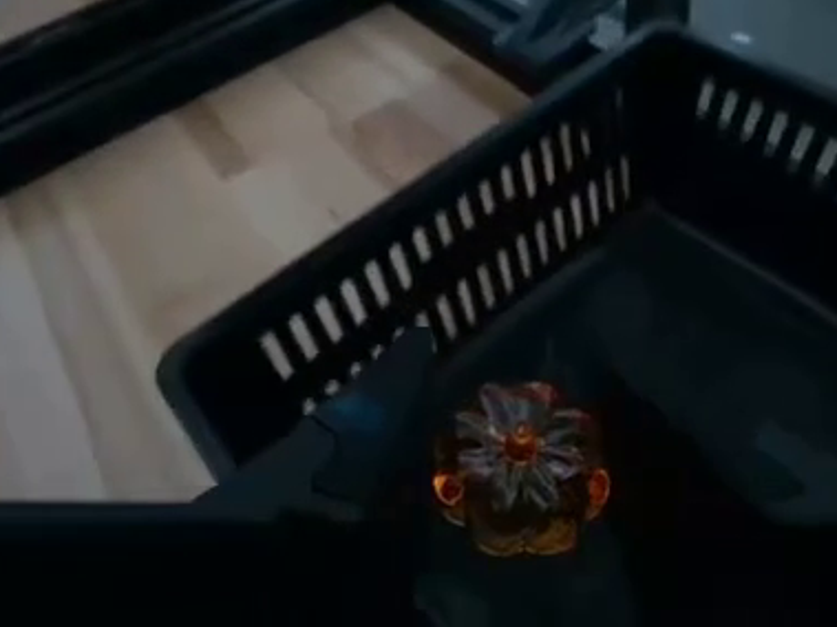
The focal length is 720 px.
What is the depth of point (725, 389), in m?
0.18
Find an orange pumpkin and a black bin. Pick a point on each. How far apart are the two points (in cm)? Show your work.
Orange pumpkin: pixel (515, 462), depth ≈ 9.2 cm
Black bin: pixel (829, 307), depth ≈ 18.7 cm
Difference across the image ≈ 9.3 cm
Depth difference = 18.7 - 9.2 = 9.5 cm
Straight-line distance = √(difference across the image² + depth difference²) = √(9.3² + 9.5²) = 13.3 cm
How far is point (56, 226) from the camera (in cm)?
25.2
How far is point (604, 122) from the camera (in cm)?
19.4
